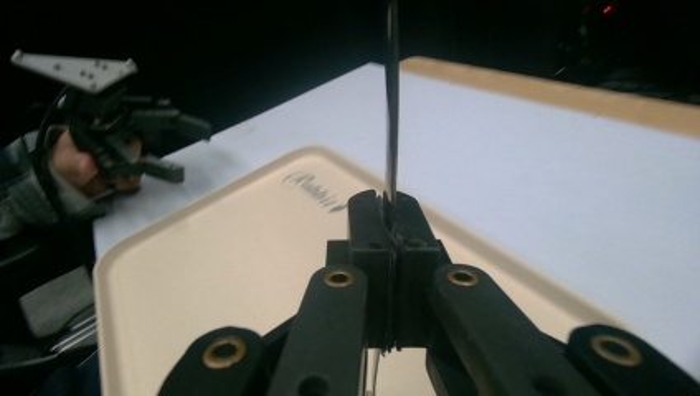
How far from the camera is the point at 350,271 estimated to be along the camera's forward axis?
0.073m

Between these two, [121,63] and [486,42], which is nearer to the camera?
[121,63]

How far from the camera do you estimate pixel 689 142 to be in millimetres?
318

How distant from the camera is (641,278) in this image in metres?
0.231

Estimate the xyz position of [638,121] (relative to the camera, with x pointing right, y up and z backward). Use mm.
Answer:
(316, 84, -390)

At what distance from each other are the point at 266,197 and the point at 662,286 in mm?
336

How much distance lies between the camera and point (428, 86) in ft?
1.739

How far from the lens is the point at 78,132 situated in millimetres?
360

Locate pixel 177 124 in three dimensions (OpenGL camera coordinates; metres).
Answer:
(-0.202, 0.086, -0.421)

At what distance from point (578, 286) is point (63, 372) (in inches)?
19.44

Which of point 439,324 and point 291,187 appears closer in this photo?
point 439,324

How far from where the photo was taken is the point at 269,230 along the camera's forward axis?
0.345m

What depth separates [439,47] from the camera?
4.756 ft

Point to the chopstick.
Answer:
(392, 106)

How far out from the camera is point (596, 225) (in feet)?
0.889

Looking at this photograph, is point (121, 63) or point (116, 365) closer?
point (116, 365)

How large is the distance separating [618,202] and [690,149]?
9.9 centimetres

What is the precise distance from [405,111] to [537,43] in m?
1.261
